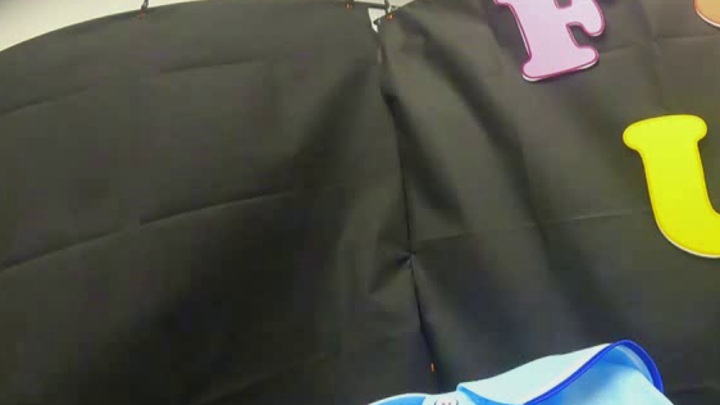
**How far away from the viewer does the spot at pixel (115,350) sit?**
around 22.8 in

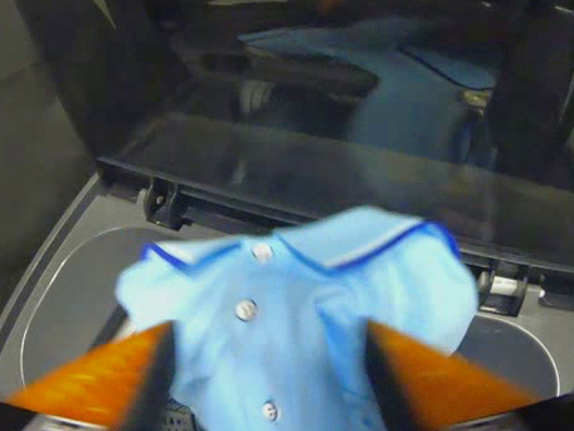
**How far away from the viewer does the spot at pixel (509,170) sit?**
around 6.4 in

